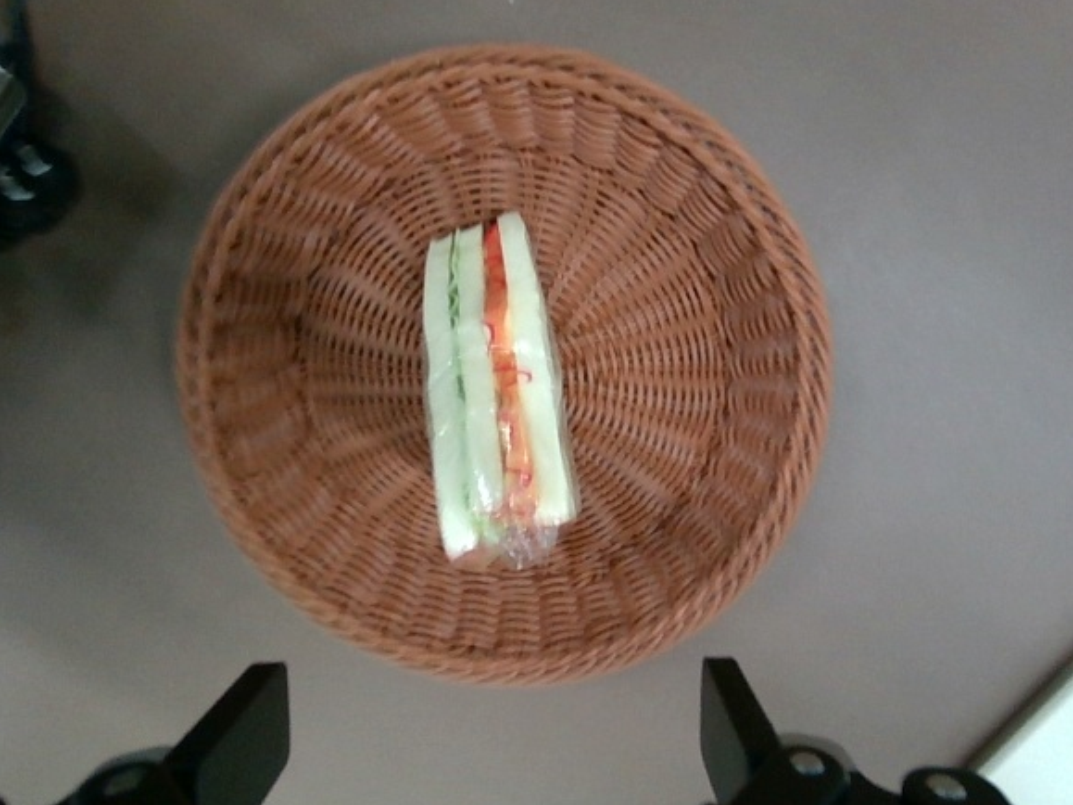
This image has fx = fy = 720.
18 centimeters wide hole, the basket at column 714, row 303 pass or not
nope
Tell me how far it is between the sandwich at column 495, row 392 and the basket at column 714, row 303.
roughly 13.5 centimeters
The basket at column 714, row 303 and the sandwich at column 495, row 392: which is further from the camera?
the basket
